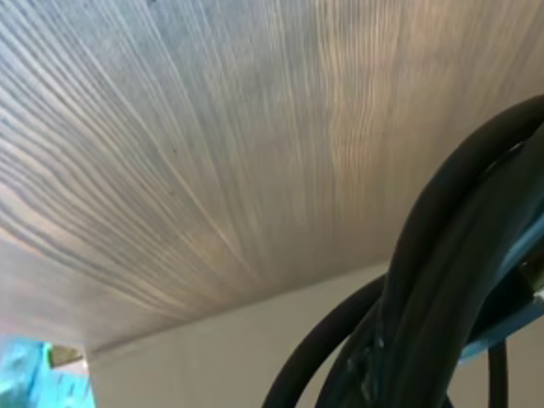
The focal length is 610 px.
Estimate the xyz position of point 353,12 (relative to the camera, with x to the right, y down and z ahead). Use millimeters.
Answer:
(47, -111, 345)

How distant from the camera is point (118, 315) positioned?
0.813 m

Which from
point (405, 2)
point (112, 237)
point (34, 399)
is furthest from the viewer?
point (34, 399)

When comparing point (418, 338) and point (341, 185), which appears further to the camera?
point (341, 185)

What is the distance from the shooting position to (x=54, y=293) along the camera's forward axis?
0.673 meters

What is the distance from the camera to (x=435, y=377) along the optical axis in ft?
0.271

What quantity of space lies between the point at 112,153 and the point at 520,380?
2.296 ft

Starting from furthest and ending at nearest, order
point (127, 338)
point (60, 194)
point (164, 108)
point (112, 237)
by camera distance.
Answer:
point (127, 338) > point (112, 237) > point (60, 194) > point (164, 108)

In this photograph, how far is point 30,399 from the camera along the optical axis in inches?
94.64

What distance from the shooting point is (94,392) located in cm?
95.9

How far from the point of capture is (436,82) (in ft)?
1.457

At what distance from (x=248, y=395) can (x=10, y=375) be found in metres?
1.794

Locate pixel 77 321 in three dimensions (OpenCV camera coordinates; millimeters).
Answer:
(-228, 142, 792)

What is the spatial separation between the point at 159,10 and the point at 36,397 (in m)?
2.368

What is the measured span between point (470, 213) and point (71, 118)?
0.331 metres

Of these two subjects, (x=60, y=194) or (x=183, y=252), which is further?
(x=183, y=252)

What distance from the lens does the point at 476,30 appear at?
39.1cm

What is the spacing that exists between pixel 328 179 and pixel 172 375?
0.506m

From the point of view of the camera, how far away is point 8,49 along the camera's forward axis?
320mm

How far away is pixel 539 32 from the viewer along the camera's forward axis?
0.408 metres

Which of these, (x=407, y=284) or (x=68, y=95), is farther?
(x=68, y=95)

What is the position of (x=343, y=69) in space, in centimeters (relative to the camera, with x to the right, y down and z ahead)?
(4.8, -8.9, 40.0)
